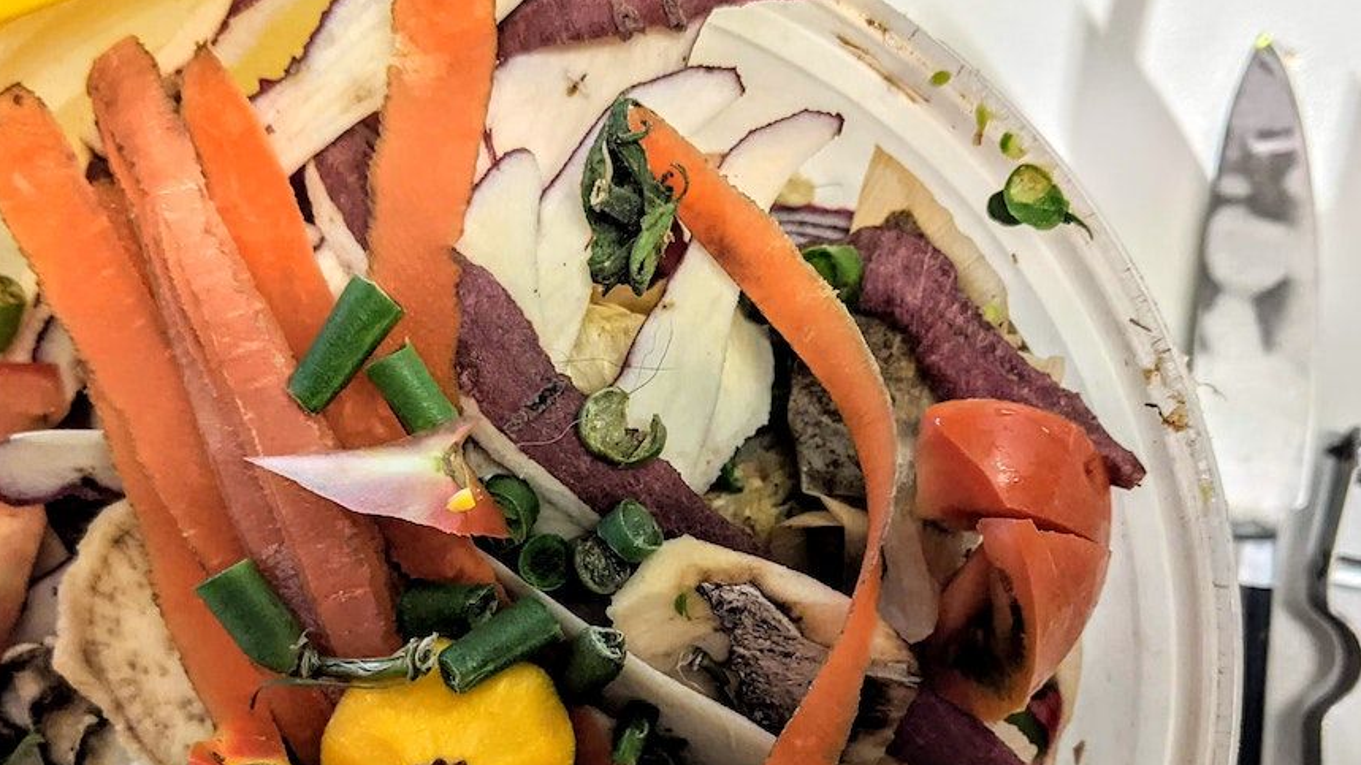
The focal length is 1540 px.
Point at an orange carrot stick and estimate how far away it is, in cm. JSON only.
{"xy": [233, 344], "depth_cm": 22.2}
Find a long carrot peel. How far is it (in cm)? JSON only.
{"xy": [132, 392], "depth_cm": 22.7}
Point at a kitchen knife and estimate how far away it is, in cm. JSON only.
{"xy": [1260, 502], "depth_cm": 30.9}
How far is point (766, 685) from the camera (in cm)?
23.7
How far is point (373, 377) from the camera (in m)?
0.23
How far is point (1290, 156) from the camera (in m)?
0.32
